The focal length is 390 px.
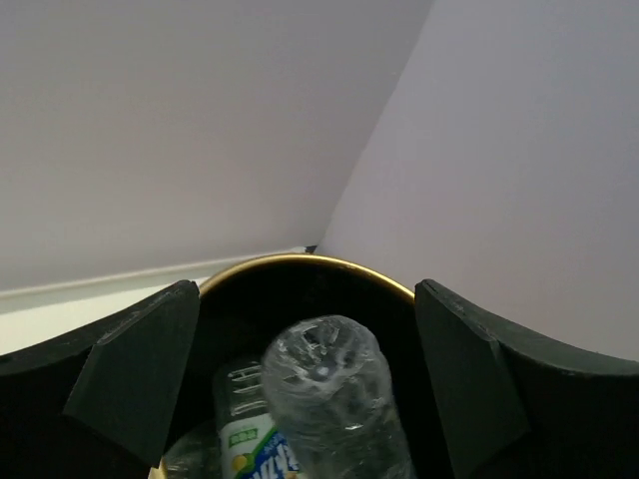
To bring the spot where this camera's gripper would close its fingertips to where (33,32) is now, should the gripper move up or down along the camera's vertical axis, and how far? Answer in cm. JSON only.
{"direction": "up", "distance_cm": 19.6}

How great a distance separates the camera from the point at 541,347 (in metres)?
0.081

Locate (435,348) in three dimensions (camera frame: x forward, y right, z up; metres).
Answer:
(0.126, 0.037, -0.034)

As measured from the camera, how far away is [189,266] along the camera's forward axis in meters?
0.606

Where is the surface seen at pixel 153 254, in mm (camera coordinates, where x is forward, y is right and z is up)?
(569, -247, -14)

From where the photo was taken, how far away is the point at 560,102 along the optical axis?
40.2 cm

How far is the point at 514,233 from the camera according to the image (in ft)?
1.491

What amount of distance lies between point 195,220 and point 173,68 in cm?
22.2

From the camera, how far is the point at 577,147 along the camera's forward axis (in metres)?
0.394

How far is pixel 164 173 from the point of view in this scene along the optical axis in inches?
19.13

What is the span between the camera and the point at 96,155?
1.398ft

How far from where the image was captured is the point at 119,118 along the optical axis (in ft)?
1.349

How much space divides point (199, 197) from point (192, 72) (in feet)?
0.571

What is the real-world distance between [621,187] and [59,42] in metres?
0.532

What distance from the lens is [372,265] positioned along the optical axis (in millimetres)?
653

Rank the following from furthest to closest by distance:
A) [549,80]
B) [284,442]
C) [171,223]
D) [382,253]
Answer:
1. [382,253]
2. [171,223]
3. [549,80]
4. [284,442]

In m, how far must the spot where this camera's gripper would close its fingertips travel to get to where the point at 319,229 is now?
0.592

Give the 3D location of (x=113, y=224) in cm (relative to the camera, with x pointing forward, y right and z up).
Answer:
(49.8, -26.8, 2.7)

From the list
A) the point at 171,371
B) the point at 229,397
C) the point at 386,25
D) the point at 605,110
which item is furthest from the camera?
the point at 386,25

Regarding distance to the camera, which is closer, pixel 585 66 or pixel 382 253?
pixel 585 66

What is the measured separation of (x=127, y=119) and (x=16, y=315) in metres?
0.262

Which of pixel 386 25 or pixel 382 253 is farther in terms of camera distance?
pixel 382 253

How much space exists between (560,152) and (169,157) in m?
0.442

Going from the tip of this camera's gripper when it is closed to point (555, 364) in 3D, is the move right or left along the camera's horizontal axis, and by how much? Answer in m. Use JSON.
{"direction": "right", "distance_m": 0.047}

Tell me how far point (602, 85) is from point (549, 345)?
15.91 inches

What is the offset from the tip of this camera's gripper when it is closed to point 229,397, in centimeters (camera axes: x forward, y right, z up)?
(16.0, -6.8, -10.5)
